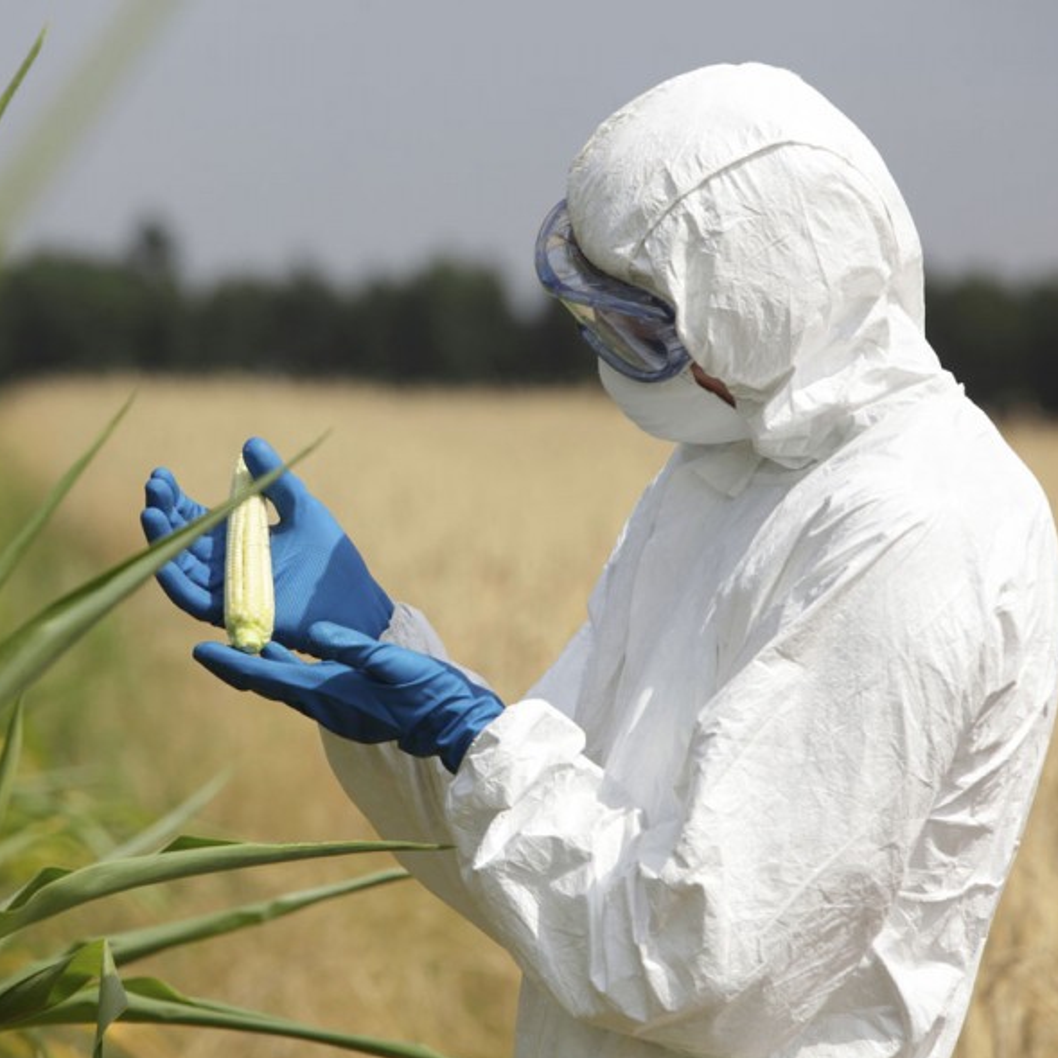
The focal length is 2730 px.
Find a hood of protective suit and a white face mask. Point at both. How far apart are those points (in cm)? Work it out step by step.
Hood of protective suit: pixel (762, 248), depth ≈ 170.3 cm
White face mask: pixel (676, 408), depth ≈ 183.0 cm
Difference across the image ≈ 10.2 cm
Depth difference = 183.0 − 170.3 = 12.7 cm
Straight-line distance = √(difference across the image² + depth difference²) = √(10.2² + 12.7²) = 16.3 cm
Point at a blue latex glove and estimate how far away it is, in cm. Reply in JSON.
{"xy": [365, 690], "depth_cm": 186.5}
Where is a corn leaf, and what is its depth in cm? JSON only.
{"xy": [135, 875], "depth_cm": 163.1}
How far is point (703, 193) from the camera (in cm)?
171.7
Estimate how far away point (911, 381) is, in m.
1.744
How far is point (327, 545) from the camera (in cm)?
203.7
